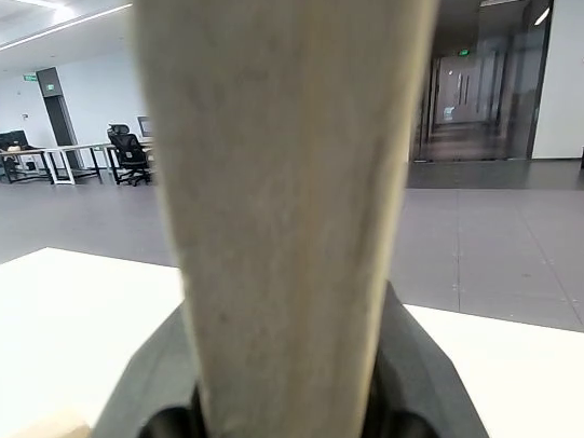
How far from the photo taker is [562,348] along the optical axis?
325 mm

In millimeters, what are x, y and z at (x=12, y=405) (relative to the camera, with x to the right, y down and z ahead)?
(-267, 177, 301)

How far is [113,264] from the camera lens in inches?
24.93

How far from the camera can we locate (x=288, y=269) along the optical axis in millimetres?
50

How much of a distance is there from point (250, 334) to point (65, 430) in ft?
0.986

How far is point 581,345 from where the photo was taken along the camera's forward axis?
1.071 ft

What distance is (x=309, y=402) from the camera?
0.192 feet

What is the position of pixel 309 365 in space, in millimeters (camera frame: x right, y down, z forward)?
(3, 26, 56)

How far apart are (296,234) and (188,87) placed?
0.080 feet

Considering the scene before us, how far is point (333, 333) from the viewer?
0.054 m

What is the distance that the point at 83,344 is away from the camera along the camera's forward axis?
390mm

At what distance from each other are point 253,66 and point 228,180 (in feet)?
0.049

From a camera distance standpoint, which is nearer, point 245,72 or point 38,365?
point 245,72

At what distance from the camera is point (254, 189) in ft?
0.155

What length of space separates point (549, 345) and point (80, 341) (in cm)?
53.2

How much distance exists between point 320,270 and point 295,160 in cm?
1.7

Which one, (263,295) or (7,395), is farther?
(7,395)

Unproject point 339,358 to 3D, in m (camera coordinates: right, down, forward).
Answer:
(0.008, 0.024, 0.055)

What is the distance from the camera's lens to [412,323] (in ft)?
0.224

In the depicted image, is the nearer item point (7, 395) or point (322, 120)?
point (322, 120)
